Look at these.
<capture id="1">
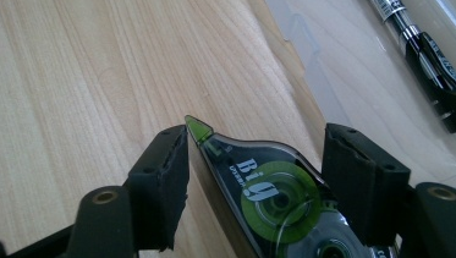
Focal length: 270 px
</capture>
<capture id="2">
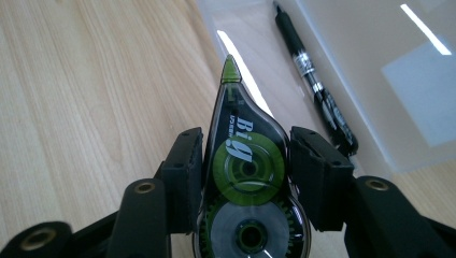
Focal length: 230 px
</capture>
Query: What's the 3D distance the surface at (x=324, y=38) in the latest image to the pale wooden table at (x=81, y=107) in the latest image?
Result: 19.7 cm
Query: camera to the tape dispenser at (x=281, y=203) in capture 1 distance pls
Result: 8.6 cm
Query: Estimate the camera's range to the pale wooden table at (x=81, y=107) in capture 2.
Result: 15.6 cm
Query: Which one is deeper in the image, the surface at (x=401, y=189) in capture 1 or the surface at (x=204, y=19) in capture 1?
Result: The surface at (x=204, y=19) in capture 1
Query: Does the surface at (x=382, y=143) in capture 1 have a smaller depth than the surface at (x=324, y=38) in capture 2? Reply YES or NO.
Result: YES
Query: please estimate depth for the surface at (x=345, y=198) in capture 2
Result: 6.8 cm
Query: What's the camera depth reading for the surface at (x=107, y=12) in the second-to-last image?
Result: 14.5 cm
